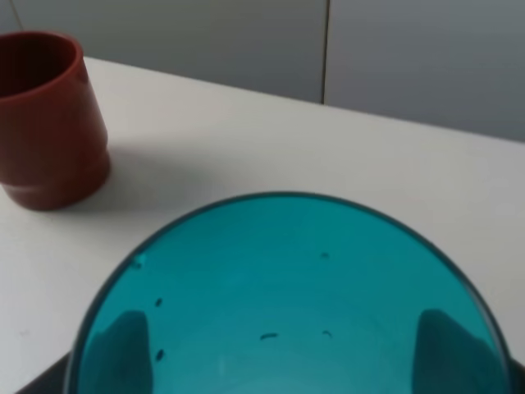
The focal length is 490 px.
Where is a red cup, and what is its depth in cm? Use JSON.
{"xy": [53, 135], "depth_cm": 28.0}
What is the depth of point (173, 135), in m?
0.37
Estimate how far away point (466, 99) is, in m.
0.49
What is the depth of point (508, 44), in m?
0.44
